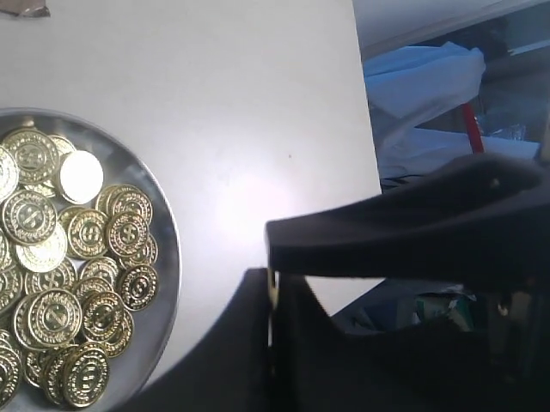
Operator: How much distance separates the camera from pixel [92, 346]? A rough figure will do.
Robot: 281 mm
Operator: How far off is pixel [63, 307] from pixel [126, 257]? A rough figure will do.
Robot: 58 mm
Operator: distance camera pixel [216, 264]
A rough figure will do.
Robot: 412 mm
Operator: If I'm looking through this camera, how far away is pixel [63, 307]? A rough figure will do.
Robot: 268 mm
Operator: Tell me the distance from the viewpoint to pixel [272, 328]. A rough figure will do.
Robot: 109 mm
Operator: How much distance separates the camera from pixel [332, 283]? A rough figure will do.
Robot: 635 mm
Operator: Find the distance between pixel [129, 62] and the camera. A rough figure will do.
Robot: 356 mm
